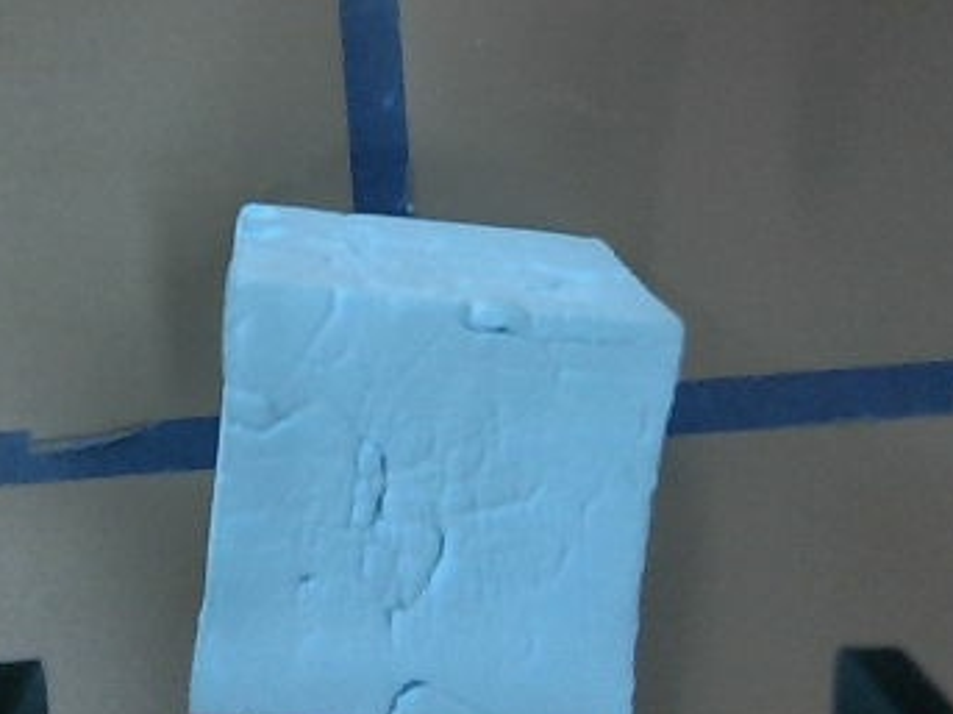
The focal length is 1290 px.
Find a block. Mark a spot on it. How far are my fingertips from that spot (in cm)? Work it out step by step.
Where the fingertips would meet: at (432, 683), depth ≈ 16.0 cm
Block: at (445, 409), depth ≈ 16.3 cm
Forward = object depth − fingertip depth = 16.3 − 16.0 = 0.3 cm
Right of the fingertips ≈ 0.2 cm
Down from the fingertips ≈ -3.4 cm
Total distance = √(forward² + right² + down²) = √(0.3² + 0.2² + (-3.4)²) = 3.4 cm
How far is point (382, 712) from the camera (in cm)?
16.9
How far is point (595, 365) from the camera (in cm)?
16.2
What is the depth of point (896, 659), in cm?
13.9
